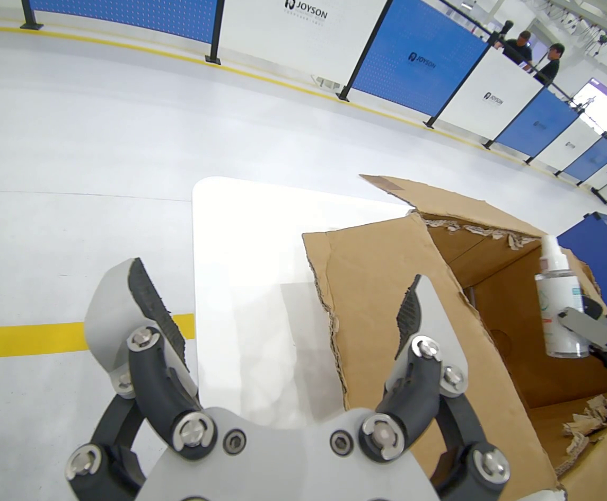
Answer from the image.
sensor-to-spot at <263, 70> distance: 2.53 meters.
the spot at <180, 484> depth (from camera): 0.05 meters.
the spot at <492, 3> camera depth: 3.08 meters.
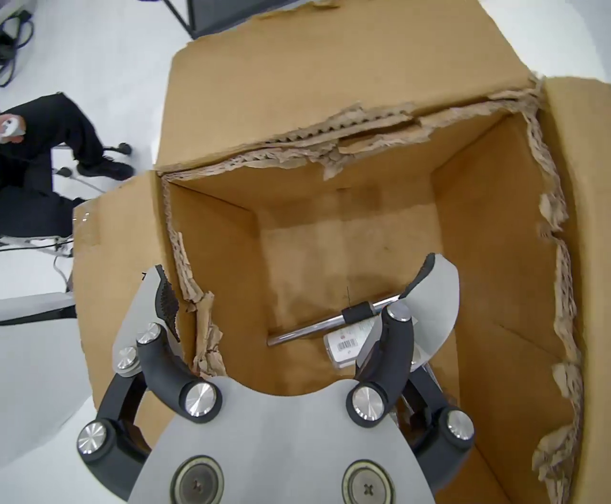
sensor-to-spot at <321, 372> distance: 0.28 meters.
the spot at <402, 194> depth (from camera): 0.26 meters.
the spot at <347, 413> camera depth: 0.06 meters.
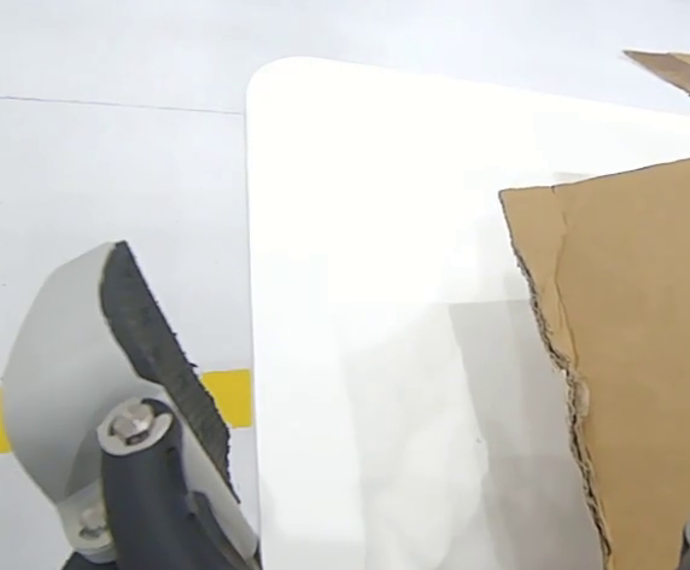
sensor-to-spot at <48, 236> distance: 1.08 meters.
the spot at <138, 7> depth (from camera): 1.41 meters.
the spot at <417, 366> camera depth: 0.31 meters.
